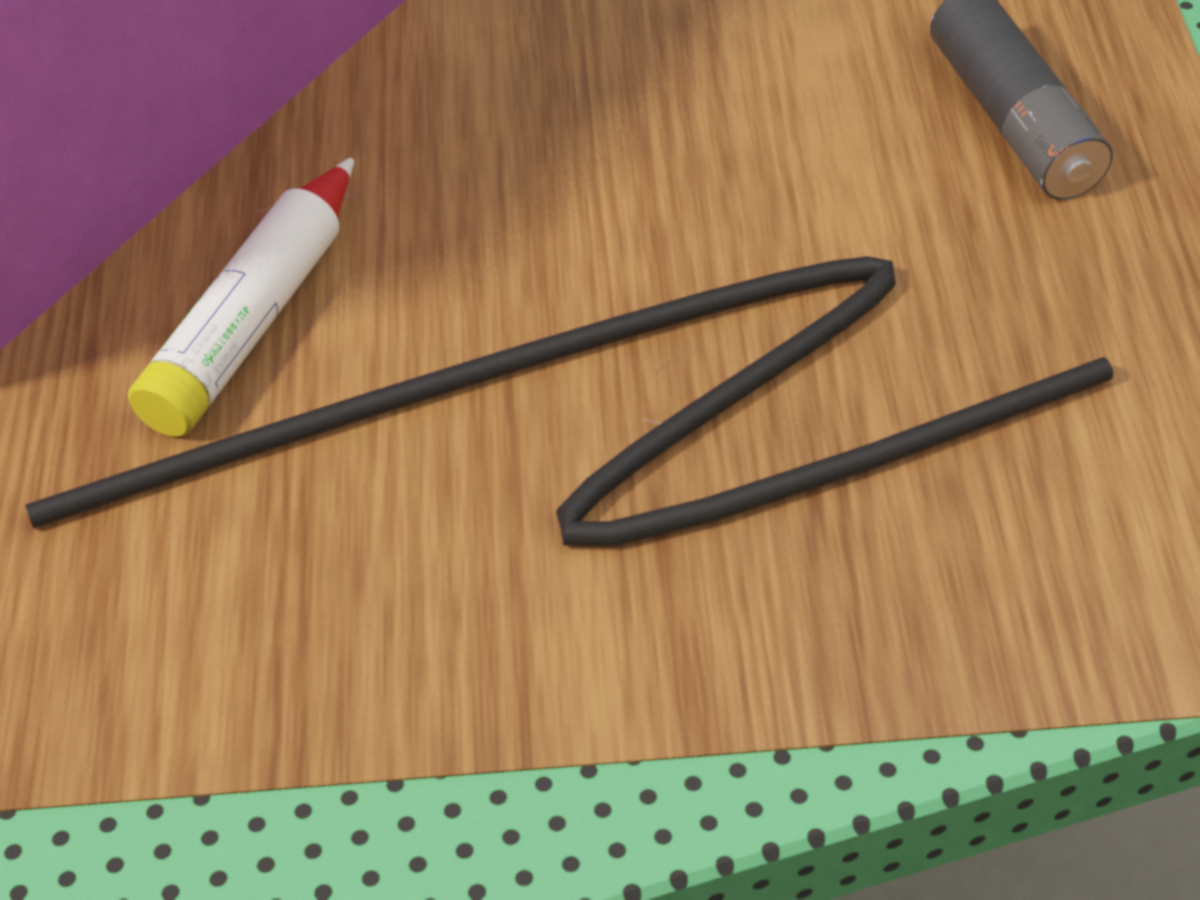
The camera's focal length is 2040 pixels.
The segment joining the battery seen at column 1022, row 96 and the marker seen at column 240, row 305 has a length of 22 cm.
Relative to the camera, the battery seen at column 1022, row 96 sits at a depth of 55 cm.
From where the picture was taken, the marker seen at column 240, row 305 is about 51 cm away.
